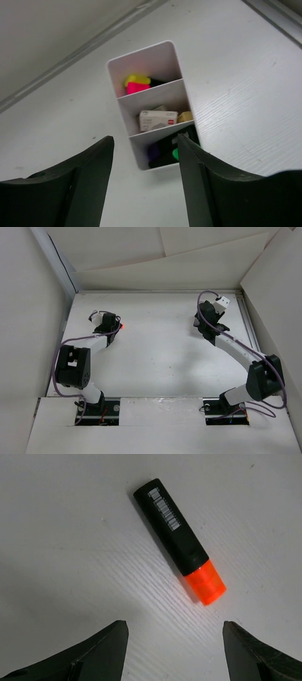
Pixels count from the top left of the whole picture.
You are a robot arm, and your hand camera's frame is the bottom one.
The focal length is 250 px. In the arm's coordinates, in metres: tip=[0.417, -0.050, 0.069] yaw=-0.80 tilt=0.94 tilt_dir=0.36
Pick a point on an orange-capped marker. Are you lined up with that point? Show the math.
Orange-capped marker: at (179, 543)
Where the gripper would land if lowered straight down: (143, 615)
Offset right in the image ≈ 0.025 m
Offset up in the image ≈ 0.056 m
Image right, in the arm's axes = (cos(yaw), sin(yaw)) = (cos(-0.80), sin(-0.80)) = (0.697, -0.717)
Image up, in the arm's axes = (-sin(yaw), cos(yaw)) = (0.717, 0.697)
Move = offset right × image right + offset up × image up = 0.025 × (0.697, -0.717) + 0.056 × (0.717, 0.697) = (0.058, 0.021) m
New position = tip + move = (0.417, -0.050) + (0.058, 0.021) = (0.475, -0.029) m
Distance to move = √(0.058² + 0.021²) = 0.062 m
Lined up (within 0.02 m)? 0.062 ≥ 0.02, so no
